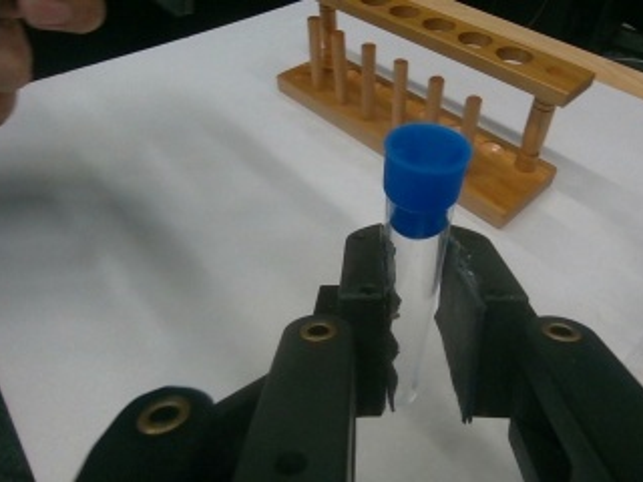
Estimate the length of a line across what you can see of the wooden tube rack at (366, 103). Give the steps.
Real size ≈ 19.3 cm
Opposite edges: (307, 31), (539, 147)
Size in pixels = sqrt((539 - 307)^2 + (147 - 31)^2) = 259 px
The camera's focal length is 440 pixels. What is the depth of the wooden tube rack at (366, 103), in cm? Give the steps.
Distance = focal length * real size / size in pixels = 440 * 19.3 / 259 = 32.8 cm
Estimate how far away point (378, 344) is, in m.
0.078
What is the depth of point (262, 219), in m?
0.289
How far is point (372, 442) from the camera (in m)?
0.197
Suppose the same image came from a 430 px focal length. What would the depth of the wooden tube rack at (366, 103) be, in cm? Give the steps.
Distance = focal length * real size / size in pixels = 430 * 19.3 / 259 = 32.0 cm
